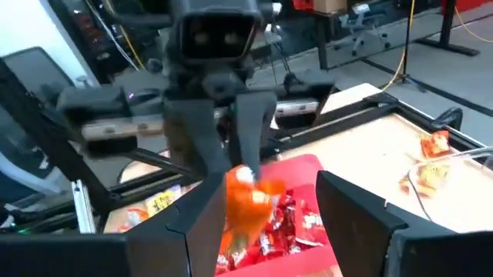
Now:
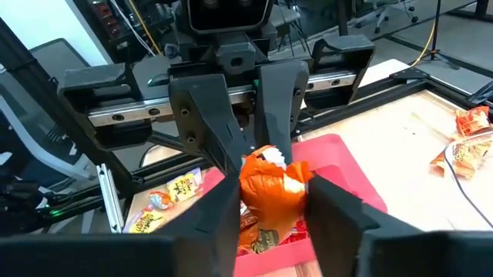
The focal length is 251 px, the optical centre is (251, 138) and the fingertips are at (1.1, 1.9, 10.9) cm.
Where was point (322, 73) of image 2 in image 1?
[292, 99]
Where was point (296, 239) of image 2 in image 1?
[274, 257]
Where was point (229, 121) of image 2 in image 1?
[212, 141]
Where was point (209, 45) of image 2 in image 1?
[196, 73]
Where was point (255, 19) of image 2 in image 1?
[237, 53]
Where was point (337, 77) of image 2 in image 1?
[304, 103]
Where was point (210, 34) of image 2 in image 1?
[198, 64]
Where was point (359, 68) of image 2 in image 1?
[321, 98]
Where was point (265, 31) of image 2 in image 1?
[244, 62]
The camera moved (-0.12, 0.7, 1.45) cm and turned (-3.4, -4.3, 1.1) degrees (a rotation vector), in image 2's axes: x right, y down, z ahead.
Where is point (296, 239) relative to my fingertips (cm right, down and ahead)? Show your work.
In image 1: (274, 257)
Lens distortion: small
With the camera's turn undone = (274, 257) rotated by (3.4, 4.3, -1.1) degrees = (294, 240)
Disparity in x = 294 − 296 = -2 px, too small to triangulate
Depth by eye ≈ 34.4 cm
Right of the camera ≈ 6.2 cm
Down from the camera ≈ 14.0 cm
Offset = (right, down, depth) − fingertips = (6.2, 14.0, 34.4) − (1.1, 1.9, 10.9) = (5.1, 12.1, 23.5) cm
Between the fingers? no
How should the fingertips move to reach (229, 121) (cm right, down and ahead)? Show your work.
In image 1: (212, 141)
Lens distortion: small, but the parallax is too slight for a reliable depth
Depth by eye ≈ 12.9 cm
Right of the camera = (x − centre x) × depth ÷ focal length = (229 − 251) × 12.9 ÷ 251 = -1.1 cm
Down from the camera = (y − centre y) × depth ÷ focal length = (121 − 138) × 12.9 ÷ 251 = -0.9 cm
Offset = (right, down, depth) − fingertips = (-1.1, -0.9, 12.9) − (1.1, 1.9, 10.9) = (-2.2, -2.8, 2.0) cm
Between the fingers? no
